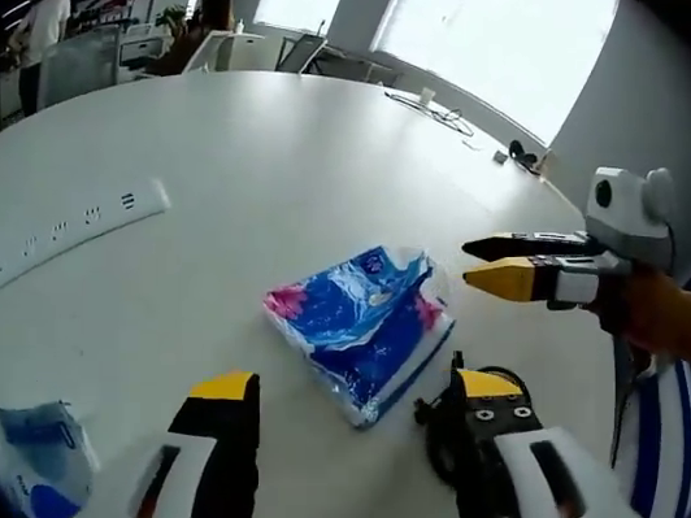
the depth at the tissue pack at (361, 329)? 17.5 cm
Is distance camera to the point at (438, 475) smaller than 9 cm? (yes/no) No
The point at (479, 381) vs the white table at (231, 192), which is nearer the lens? The point at (479, 381)
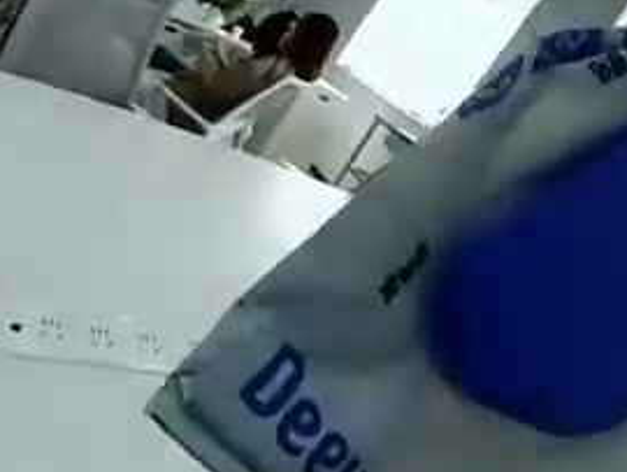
the depth at the point at (600, 189)? 11.3 cm
Is distance camera to the point at (430, 29) smaller than 600 cm? (yes/no) Yes
The power strip at (63, 331) vs the point at (470, 166), which is nearer the lens? The point at (470, 166)
